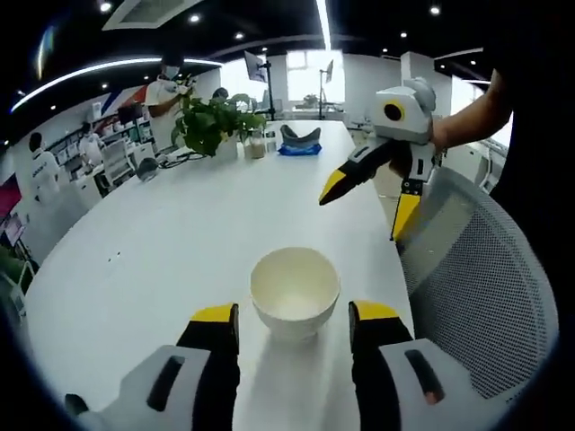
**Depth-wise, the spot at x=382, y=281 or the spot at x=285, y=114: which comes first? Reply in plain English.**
That's the spot at x=382, y=281.

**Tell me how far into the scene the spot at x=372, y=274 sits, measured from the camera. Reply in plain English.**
Its depth is about 271 mm.

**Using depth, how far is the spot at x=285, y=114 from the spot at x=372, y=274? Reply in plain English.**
Approximately 3637 mm.

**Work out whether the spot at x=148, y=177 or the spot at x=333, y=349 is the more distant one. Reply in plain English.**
The spot at x=148, y=177 is deeper.

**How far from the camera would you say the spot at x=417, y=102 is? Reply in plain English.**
Roughly 148 mm from the viewpoint.

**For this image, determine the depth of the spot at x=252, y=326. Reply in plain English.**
The camera is 213 mm from the spot at x=252, y=326.

